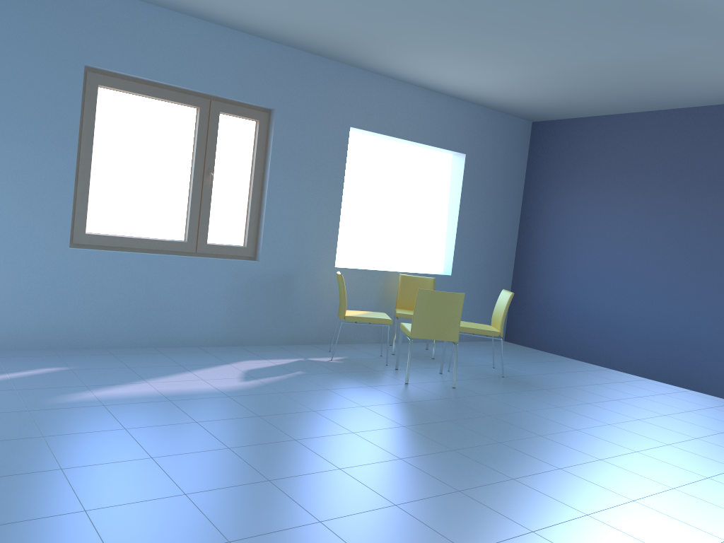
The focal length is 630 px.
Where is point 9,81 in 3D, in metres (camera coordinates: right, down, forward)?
(-2.26, -1.22, 4.02)

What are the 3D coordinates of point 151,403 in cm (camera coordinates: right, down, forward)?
(-114, 72, 340)

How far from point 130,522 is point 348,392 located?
83.5 inches

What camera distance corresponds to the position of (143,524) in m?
2.09

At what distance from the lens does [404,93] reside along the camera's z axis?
19.4ft

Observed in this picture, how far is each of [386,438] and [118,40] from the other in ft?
10.8

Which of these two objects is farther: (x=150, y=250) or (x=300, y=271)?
(x=300, y=271)

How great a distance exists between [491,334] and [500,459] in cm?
208

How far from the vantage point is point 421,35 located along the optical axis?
14.8 ft

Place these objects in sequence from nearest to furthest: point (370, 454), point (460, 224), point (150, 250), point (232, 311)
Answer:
point (370, 454) < point (150, 250) < point (232, 311) < point (460, 224)

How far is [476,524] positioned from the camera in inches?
93.4

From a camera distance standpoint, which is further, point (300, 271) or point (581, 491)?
point (300, 271)

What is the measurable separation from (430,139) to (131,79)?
9.43 feet

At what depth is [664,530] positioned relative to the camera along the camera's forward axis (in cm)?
251

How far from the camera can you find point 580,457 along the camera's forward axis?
3313 millimetres

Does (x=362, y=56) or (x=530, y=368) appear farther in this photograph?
(x=530, y=368)

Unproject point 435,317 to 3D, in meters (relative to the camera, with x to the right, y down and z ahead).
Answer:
(0.53, 0.34, 4.54)

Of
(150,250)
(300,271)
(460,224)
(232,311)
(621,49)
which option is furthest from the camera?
(460,224)

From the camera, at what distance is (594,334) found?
247 inches

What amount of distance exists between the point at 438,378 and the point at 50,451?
9.56 ft

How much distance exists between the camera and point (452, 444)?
329 centimetres

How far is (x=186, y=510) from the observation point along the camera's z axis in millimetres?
2217

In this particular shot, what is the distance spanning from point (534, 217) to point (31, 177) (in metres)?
4.97
